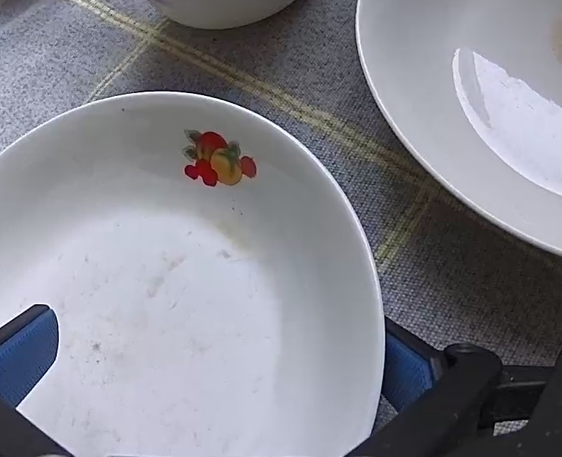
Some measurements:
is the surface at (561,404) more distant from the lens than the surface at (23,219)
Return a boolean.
false

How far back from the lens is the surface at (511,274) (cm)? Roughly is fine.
16 cm

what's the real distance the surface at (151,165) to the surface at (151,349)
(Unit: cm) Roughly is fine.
7 cm

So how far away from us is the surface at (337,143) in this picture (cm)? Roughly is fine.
19 cm

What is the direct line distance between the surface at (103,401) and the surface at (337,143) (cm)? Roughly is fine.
12 cm

